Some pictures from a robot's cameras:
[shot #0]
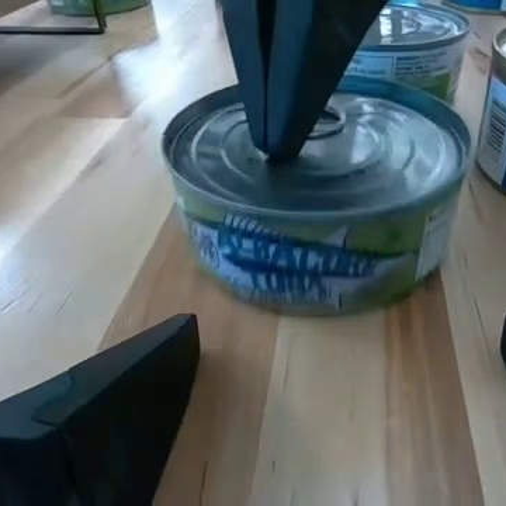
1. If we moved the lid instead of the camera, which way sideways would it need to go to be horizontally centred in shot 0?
left
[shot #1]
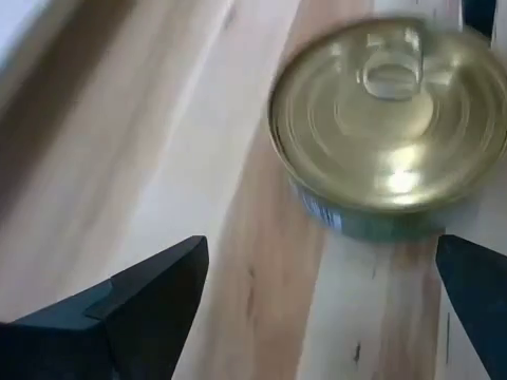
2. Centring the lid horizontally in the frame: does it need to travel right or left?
left
